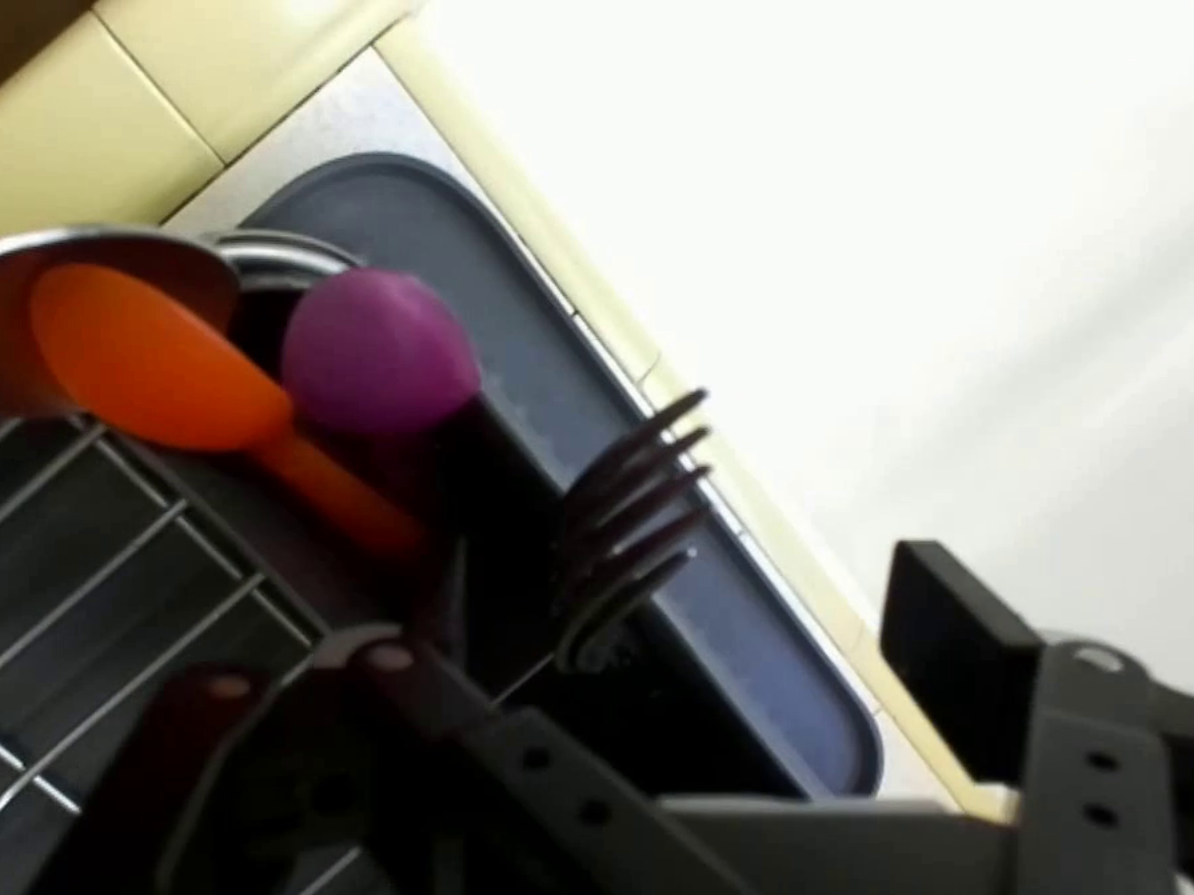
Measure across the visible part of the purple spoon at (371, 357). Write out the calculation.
True size ~ 3.0 cm
Edges: (292, 397), (453, 316)
Size in the image = sqrt((453 - 292)**2 + (397 - 316)**2) = 180 px
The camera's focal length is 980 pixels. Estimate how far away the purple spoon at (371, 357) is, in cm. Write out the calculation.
Depth = focal length * true size / size in the image = 980 * 3.0 / 180 = 16.3 cm
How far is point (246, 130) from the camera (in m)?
0.30
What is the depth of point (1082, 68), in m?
0.55
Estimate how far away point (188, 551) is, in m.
0.29
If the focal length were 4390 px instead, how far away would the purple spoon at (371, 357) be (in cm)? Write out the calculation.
Depth = focal length * true size / size in the image = 4390 * 3.0 / 180 = 73.2 cm
